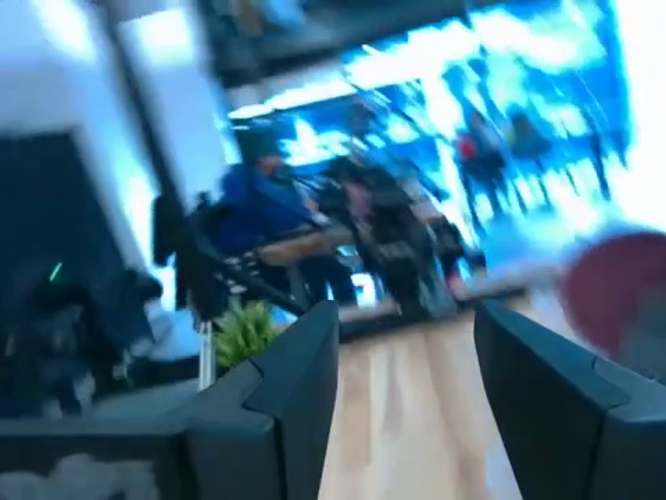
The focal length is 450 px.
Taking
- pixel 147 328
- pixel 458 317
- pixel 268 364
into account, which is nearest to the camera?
pixel 268 364

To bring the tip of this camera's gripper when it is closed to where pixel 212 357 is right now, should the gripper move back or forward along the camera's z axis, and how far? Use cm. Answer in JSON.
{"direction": "forward", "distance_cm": 72.7}

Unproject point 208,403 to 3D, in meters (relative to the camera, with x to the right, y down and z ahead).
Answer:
(-0.017, 0.021, 0.063)

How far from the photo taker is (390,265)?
32.31 inches

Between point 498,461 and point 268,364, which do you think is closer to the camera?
point 268,364

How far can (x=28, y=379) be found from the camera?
0.793 meters

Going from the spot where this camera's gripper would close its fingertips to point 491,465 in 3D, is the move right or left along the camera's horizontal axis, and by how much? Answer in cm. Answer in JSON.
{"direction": "right", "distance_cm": 14.6}

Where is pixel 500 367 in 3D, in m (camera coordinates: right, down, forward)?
(0.033, 0.023, 0.087)

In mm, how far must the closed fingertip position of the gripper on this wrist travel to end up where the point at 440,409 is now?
507

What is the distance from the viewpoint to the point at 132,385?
3.039ft

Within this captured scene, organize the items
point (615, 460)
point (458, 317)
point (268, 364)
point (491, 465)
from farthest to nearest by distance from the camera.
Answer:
point (458, 317), point (491, 465), point (268, 364), point (615, 460)

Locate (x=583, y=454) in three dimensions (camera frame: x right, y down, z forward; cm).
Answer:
(3.5, 2.9, 6.0)

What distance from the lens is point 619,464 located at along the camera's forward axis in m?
0.052

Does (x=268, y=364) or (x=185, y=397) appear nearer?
(x=268, y=364)

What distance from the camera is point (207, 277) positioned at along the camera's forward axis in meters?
0.843

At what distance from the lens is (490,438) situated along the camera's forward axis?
0.488 meters

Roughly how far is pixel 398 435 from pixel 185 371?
0.519 metres

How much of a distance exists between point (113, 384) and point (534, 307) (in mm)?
812

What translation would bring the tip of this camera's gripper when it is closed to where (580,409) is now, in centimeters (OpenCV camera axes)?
(1.5, 0.3, -4.8)

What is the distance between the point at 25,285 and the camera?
81.9cm

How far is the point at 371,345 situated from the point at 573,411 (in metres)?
0.746

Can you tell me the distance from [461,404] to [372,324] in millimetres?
300

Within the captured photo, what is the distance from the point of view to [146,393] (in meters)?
0.888

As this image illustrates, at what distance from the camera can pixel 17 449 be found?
36 mm

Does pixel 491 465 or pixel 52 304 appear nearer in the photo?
pixel 491 465

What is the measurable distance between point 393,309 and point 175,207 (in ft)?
1.446
